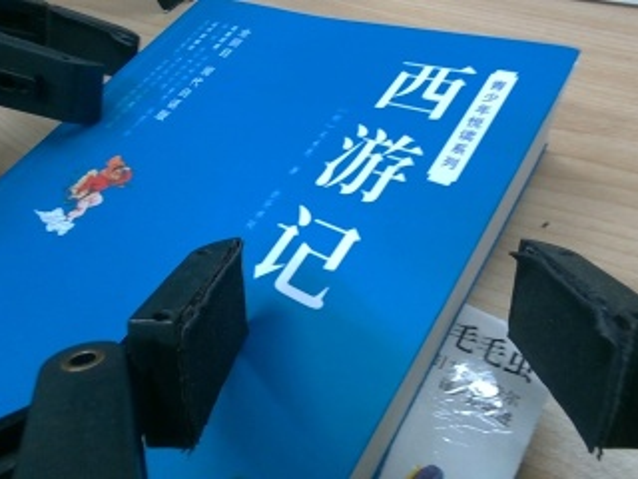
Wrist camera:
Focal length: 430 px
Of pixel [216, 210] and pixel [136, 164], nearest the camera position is pixel [216, 210].
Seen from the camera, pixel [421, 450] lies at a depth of 11 cm.
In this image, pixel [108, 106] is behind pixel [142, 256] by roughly 7 cm.
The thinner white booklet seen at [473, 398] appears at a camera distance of 11 cm.
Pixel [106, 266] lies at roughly 11 cm from the camera.
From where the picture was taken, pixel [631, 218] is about 14 cm away.
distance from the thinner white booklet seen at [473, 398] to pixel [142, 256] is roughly 9 cm
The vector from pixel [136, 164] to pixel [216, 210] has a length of 5 cm.
